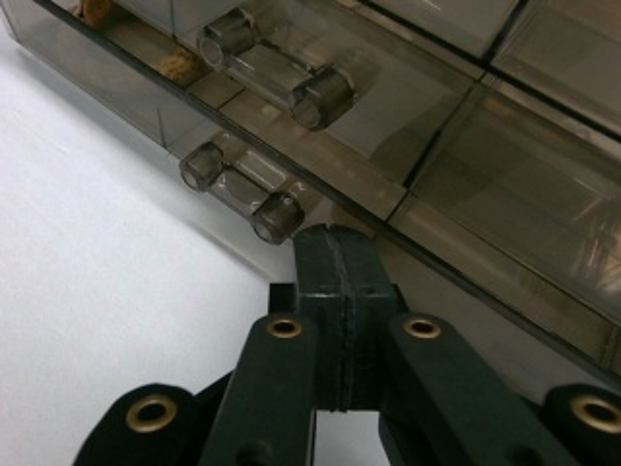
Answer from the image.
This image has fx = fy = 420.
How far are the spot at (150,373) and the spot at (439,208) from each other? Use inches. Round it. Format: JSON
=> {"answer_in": 3}
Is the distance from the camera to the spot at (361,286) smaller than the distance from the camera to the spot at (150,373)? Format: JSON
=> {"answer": true}
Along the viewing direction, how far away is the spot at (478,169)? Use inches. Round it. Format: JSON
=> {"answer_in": 3}
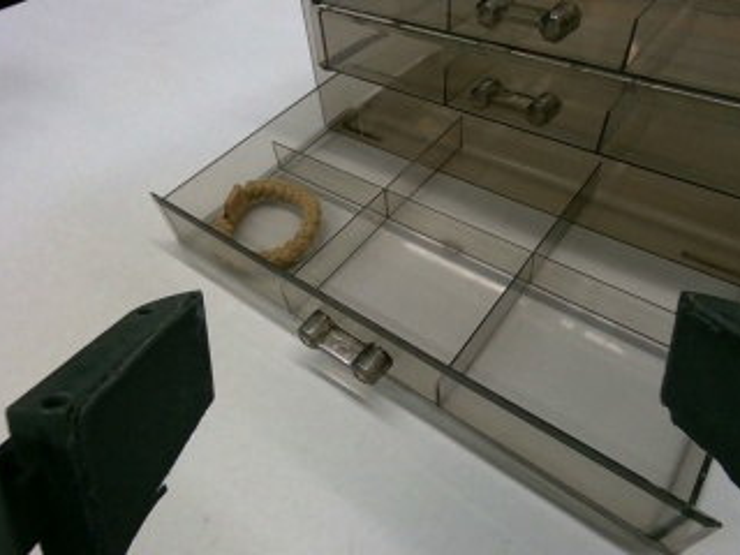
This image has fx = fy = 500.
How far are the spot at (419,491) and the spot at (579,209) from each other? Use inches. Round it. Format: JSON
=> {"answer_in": 5}
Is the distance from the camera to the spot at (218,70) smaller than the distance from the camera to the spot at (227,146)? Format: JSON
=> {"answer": false}
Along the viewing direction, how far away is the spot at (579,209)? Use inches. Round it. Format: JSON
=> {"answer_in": 8}
